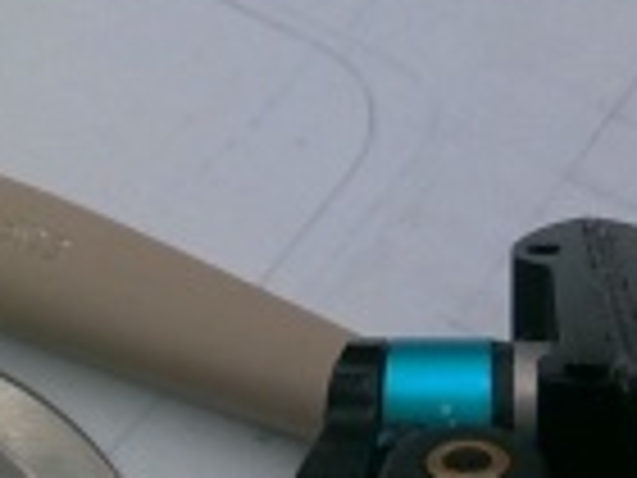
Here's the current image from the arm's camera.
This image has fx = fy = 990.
Going by depth from the camera, is the point at (x=302, y=366) the nearer one relative to the point at (x=343, y=134)? (Y/N)
=> Y
what is distance of the point at (x=621, y=6) to the camera
Answer in cm. Leave out the unit.
=> 20.6
How far is the point at (x=329, y=120) from me, looking through this camera? Answer in cm. Leave out the unit.
=> 19.5
Compute the depth of the point at (x=152, y=97) in camera coordinates. Answer in cm. Leave out the unit.
=> 20.4
i need the depth for the point at (x=375, y=325)
Answer in cm. Leave out the unit.
=> 16.4
how far away is the point at (x=621, y=6) from the point at (x=343, y=134)
Answer in cm. Leave out the unit.
=> 6.8
what is distance of the point at (x=97, y=316) to the camera
Answer in cm. Leave out the unit.
=> 15.7
